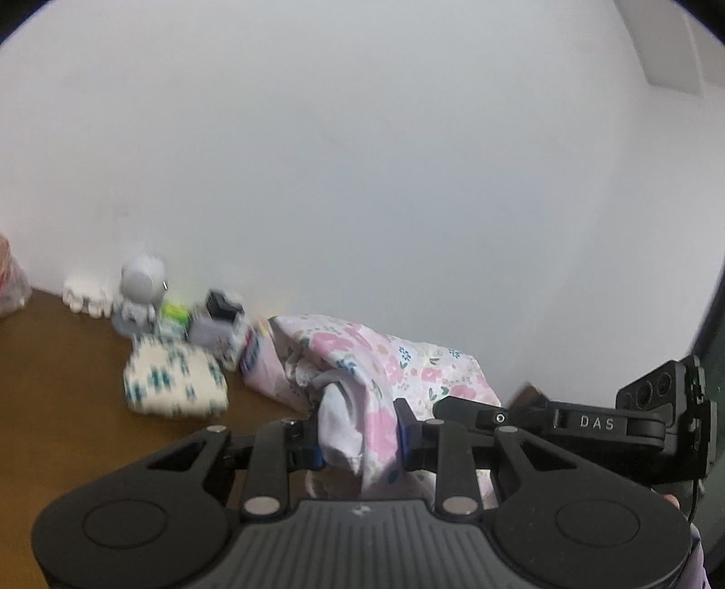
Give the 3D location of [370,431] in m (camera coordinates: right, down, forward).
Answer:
(0.001, 0.038, 0.117)

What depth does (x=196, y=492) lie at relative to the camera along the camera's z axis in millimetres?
60

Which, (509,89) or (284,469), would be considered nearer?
(284,469)

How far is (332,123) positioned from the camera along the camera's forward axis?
51.8cm

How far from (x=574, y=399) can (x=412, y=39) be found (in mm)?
1221

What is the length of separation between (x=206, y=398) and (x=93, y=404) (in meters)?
0.157

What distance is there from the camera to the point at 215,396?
388mm

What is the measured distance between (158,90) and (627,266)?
1.472 metres

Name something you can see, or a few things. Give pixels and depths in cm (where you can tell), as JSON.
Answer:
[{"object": "white wall", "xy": [363, 159], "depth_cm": 58.1}, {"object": "floral garment", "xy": [358, 363], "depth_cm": 13.4}, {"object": "brown table", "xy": [59, 385]}]

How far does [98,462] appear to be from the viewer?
0.245m

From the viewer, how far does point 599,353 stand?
101.2 centimetres

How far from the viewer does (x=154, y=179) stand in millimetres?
425

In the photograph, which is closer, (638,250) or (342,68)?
(342,68)

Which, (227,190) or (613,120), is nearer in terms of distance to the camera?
(227,190)

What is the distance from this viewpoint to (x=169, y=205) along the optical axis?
460mm

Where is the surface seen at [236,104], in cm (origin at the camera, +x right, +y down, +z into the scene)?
(-21.2, -36.0, 42.8)

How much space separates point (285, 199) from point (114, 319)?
0.367 m

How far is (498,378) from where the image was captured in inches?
48.23
